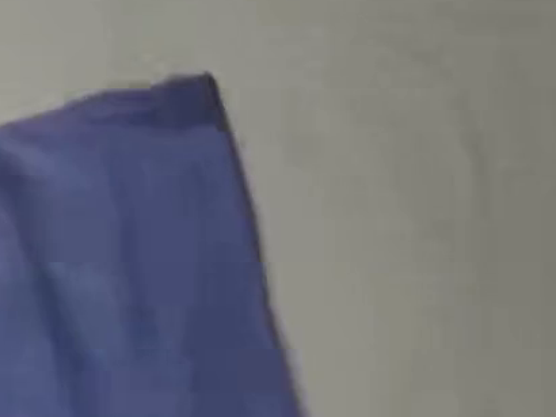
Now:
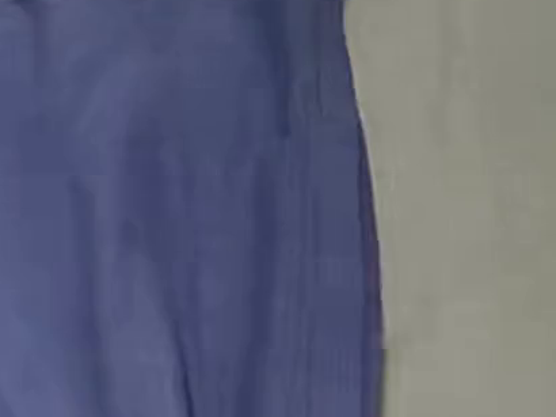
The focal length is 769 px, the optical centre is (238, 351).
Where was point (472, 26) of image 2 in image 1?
[501, 193]
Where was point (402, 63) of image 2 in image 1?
[436, 237]
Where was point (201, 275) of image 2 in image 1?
out of view
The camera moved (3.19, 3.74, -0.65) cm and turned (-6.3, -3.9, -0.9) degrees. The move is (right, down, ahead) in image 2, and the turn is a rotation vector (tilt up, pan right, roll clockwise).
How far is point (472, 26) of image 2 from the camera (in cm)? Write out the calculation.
In image 1: (501, 193)
Lens distortion: too large to triangulate
Depth by eye ~ 28.1 cm
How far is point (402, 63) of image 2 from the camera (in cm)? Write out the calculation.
In image 1: (436, 237)
Lens distortion: too large to triangulate
Depth by eye ~ 27.3 cm
